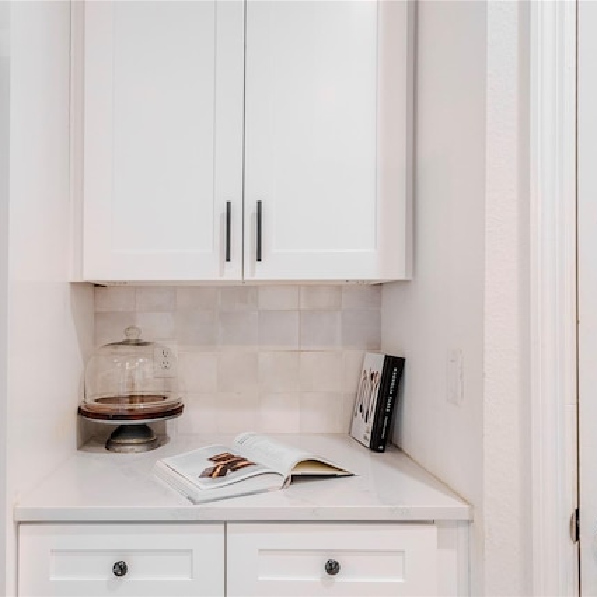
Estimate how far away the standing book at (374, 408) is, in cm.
147.0
